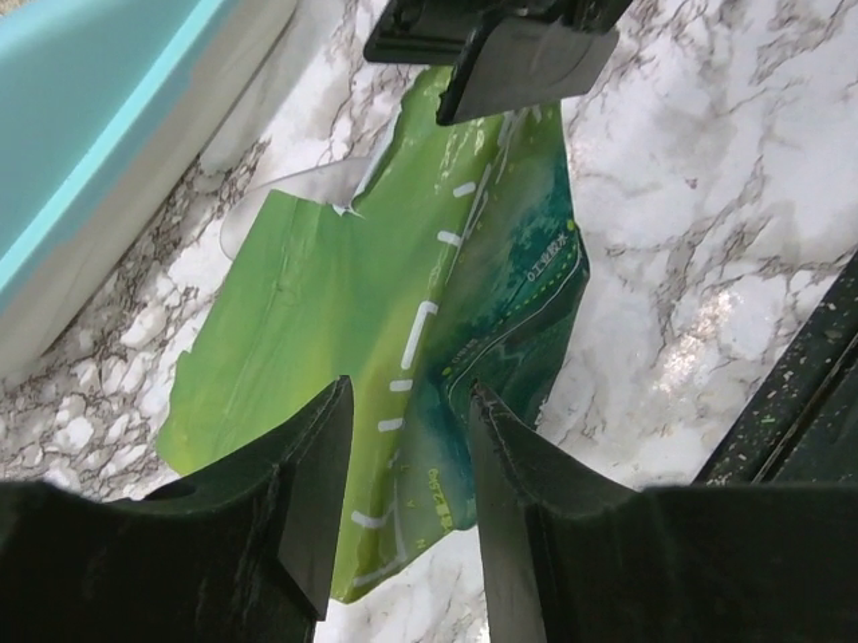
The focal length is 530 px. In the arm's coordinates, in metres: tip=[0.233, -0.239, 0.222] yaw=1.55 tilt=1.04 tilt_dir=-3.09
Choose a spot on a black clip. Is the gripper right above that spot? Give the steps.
Black clip: at (516, 54)
Where the gripper would land: (417, 395)
Error right in the image ≈ 0.031 m
Error up in the image ≈ 0.065 m
Image right, in the arm's axes = (cos(yaw), sin(yaw)) = (cos(1.55), sin(1.55)) = (0.021, 1.000)
Image up, in the arm's axes = (-sin(yaw), cos(yaw)) = (-1.000, 0.021)
Move = error right * image right + error up * image up = 0.031 * (0.021, 1.000) + 0.065 * (-1.000, 0.021) = (-0.064, 0.032) m
Goal = tip + move = (0.233, -0.239) + (-0.064, 0.032) = (0.169, -0.207) m
Distance to move = sqrt((-0.064)^2 + 0.032^2) = 0.072 m
Lined up (within 0.02 m)? 0.072 >= 0.02, so no
